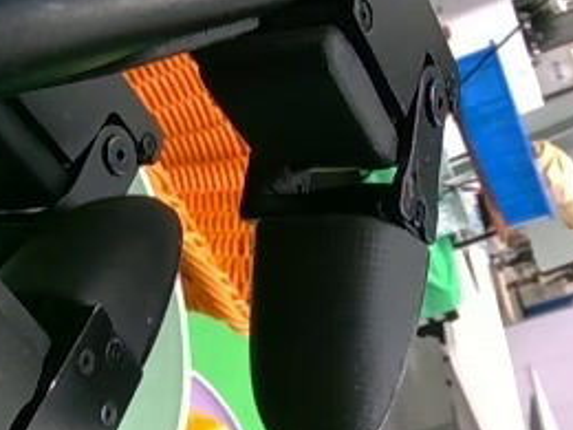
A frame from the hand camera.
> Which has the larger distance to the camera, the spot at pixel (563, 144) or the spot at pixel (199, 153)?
spot at pixel (563, 144)
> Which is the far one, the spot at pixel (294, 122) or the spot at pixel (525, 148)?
spot at pixel (525, 148)
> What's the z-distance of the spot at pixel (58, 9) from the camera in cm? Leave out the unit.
8
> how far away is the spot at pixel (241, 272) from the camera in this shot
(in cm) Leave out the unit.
52
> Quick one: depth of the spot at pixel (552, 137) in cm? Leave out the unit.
153
